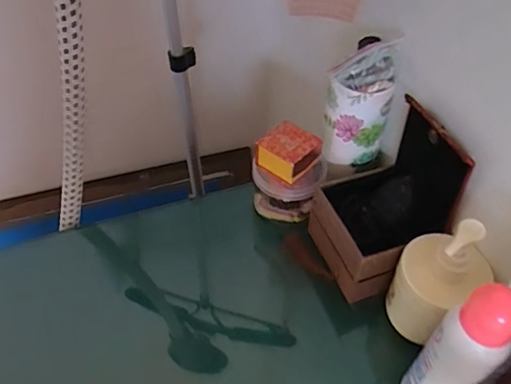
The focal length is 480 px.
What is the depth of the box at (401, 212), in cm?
47.7
